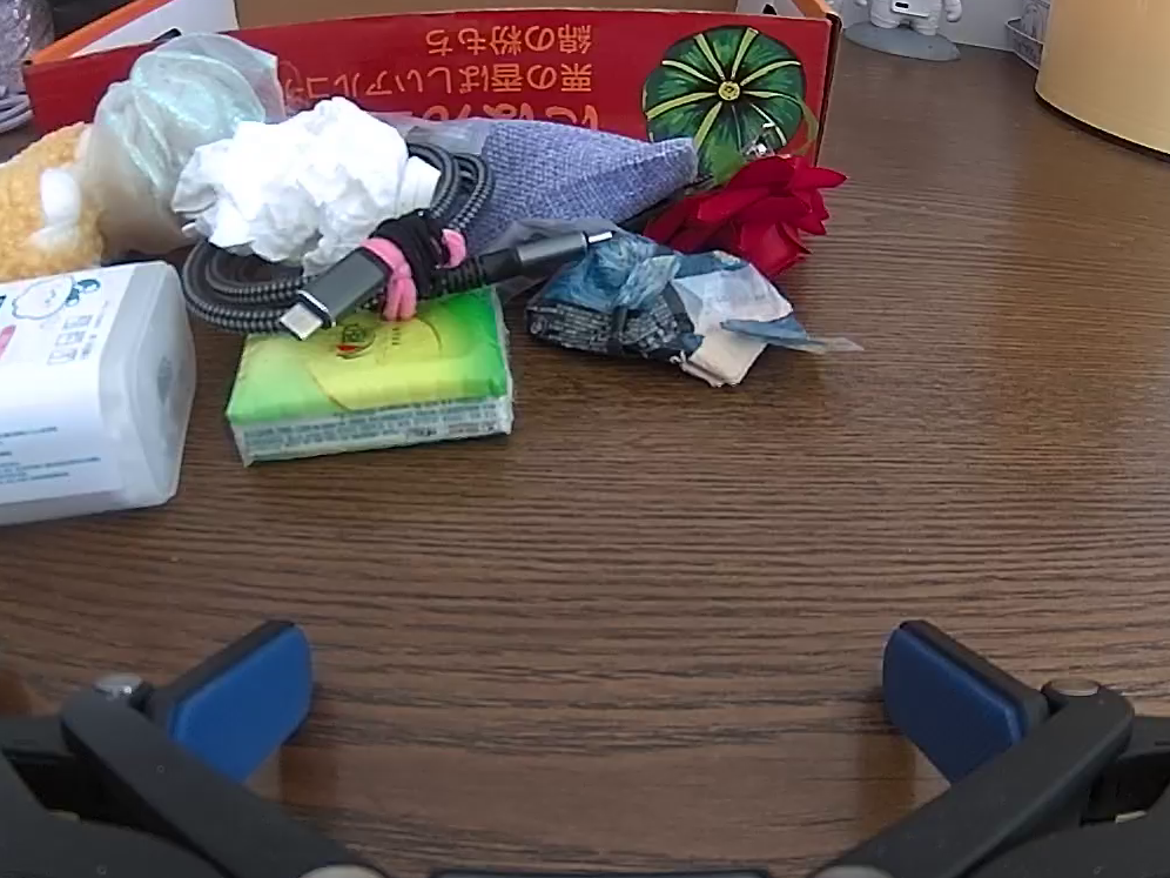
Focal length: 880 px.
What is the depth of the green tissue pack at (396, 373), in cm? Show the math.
Real size: about 6.4 cm
Edge pixels: (230, 394), (508, 360)
Apparent size = sqrt((508 - 230)^2 + (394 - 360)^2) = 280 px
Distance from the camera = focal length * real size / apparent size = 880 * 6.4 / 280 = 20.1 cm
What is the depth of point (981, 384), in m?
0.224
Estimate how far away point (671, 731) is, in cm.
14.5
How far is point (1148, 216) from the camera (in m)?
0.327
